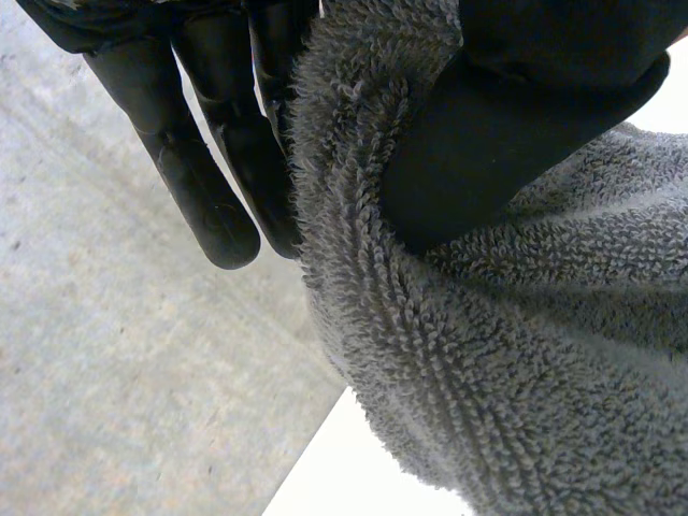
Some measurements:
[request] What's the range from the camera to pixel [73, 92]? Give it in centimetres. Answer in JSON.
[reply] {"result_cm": 60.7}
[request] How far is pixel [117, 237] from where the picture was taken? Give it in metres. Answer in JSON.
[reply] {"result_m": 0.596}
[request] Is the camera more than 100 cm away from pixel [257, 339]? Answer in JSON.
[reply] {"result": false}
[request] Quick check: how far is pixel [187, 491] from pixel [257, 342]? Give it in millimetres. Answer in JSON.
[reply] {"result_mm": 220}
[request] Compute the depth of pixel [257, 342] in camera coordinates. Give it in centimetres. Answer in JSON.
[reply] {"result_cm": 64.6}
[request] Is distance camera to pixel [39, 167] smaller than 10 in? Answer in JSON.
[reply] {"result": false}
